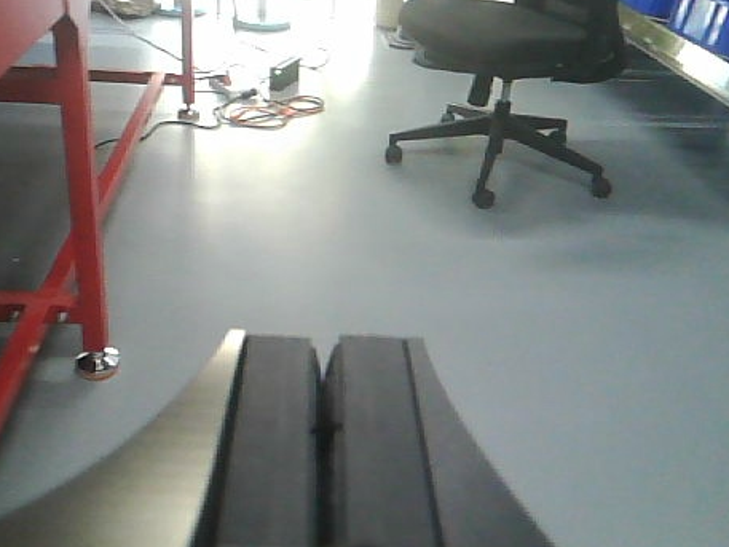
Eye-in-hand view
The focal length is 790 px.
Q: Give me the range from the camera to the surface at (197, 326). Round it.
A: Somewhere near 1.58 m.
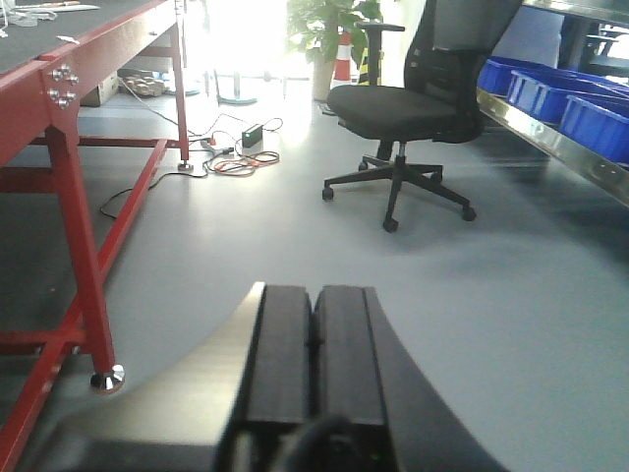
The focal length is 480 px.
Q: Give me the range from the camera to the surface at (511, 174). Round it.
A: Somewhere near 2.53 m.
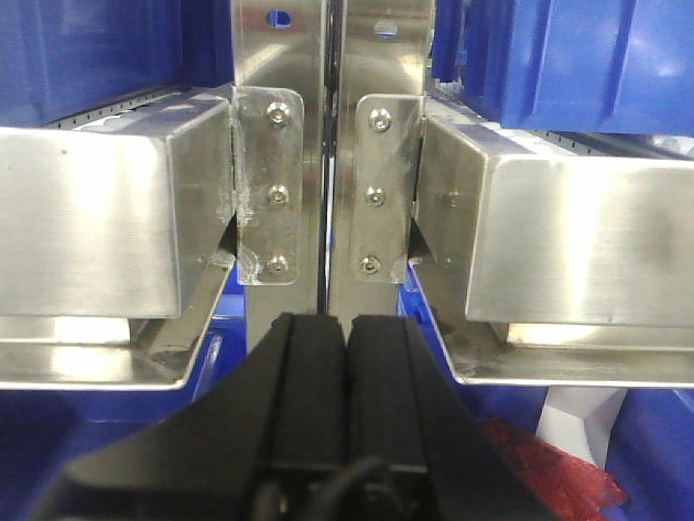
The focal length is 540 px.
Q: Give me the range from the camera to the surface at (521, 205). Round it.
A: Somewhere near 0.20 m.
